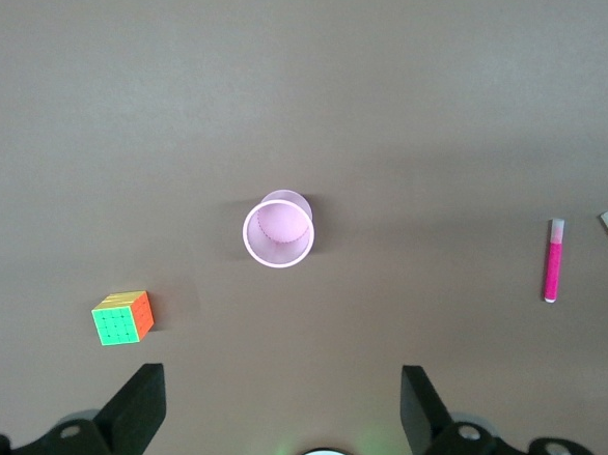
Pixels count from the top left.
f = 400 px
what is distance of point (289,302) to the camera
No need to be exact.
Approx. 64 centimeters

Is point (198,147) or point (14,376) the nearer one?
Point (198,147)

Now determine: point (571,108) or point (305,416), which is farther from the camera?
Point (305,416)

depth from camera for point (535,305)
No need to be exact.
Approx. 64 centimeters

